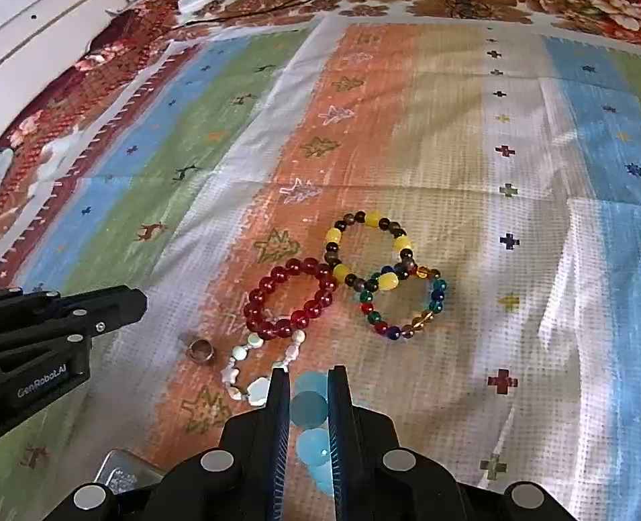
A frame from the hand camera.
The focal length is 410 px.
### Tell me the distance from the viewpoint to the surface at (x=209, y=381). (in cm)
About 28.0 cm

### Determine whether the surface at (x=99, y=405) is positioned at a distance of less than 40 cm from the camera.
Yes

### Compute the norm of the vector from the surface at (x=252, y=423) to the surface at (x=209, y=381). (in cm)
About 20.6 cm

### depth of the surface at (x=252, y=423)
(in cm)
About 9.0 cm

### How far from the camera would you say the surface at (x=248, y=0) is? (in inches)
About 31.7 in

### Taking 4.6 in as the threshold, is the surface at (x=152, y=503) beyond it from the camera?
No

